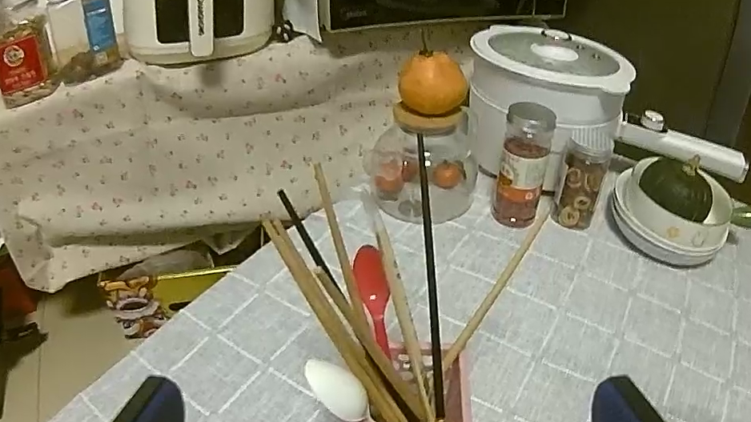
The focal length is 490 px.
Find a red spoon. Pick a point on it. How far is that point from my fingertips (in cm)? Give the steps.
Where the fingertips would meet: pixel (385, 372), depth ≈ 13.1 cm
Red spoon: pixel (369, 272), depth ≈ 32.2 cm
Forward = object depth − fingertip depth = 32.2 − 13.1 = 19.1 cm
Right of the fingertips ≈ -1.1 cm
Down from the fingertips ≈ -1.6 cm
Distance = √(forward² + right² + down²) = √(19.1² + (-1.1)² + (-1.6)²) = 19.2 cm
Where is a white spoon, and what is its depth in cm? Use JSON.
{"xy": [334, 384], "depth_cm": 28.0}
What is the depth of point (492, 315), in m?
0.49
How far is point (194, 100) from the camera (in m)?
0.66
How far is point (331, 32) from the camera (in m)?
0.64
